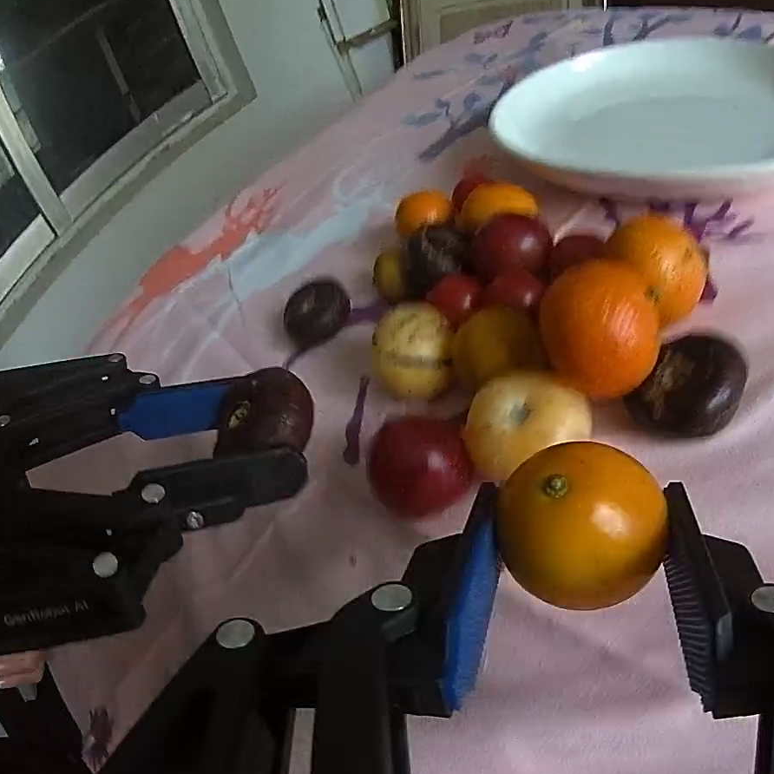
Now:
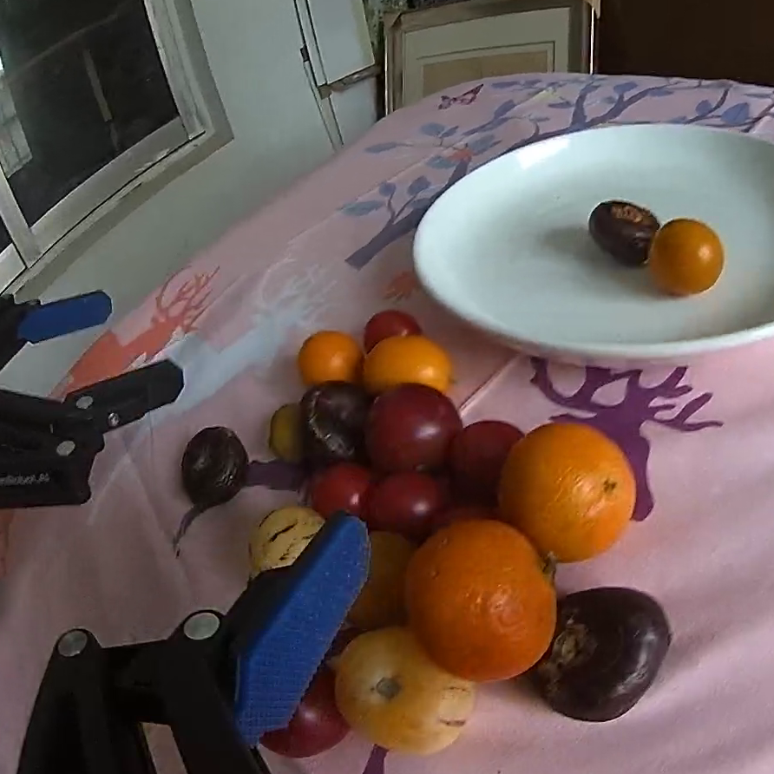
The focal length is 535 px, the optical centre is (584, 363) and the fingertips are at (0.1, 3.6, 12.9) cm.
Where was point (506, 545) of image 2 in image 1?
[622, 275]
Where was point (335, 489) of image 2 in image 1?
[448, 294]
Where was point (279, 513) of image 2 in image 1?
[399, 311]
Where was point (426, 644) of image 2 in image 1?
[556, 364]
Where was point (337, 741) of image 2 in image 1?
[464, 489]
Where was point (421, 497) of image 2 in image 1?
[528, 289]
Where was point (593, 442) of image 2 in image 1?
[672, 227]
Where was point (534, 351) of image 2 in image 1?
[606, 190]
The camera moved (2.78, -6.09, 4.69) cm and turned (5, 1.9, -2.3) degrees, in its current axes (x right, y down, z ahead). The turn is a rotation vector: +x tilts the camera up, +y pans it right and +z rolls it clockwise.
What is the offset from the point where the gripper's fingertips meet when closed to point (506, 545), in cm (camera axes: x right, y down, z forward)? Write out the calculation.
In image 1: (622, 275)
Lens distortion: small
Without the rotation = (622, 275) rotated by (-5, -1.9, 2.3) degrees = (606, 324)
Parallax in y = 324 − 545 = -221 px
Pixels from centre = 324 − 363 = -39 px
Depth = (focal length × move down − pixels from centre × move ahead) / parallax = (535 × (-6.09) − (-39) × 4.69) / (-221) = (-3258.15 − (-182.91)) / (-221) = -3075.24 / (-221) = 13.9 cm
Right of the camera ≈ -2.1 cm
Down from the camera ≈ 5.0 cm
From the fingertips = (right, down, depth) − fingertips = (-2.1, 5.0, 13.9) − (0.1, 3.6, 12.9) = (-2.2, 1.4, 1.0) cm
Between the fingers? maybe
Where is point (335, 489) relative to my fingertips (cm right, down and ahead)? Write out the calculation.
In image 1: (448, 294)
Lens distortion: too large to triangulate
Depth by eye ≈ 18.1 cm
Right of the camera ≈ -9.3 cm
Down from the camera ≈ 4.7 cm
From the fingertips = (right, down, depth) − fingertips = (-9.3, 4.7, 18.1) − (0.1, 3.6, 12.9) = (-9.4, 1.1, 5.2) cm
Between the fingers? no
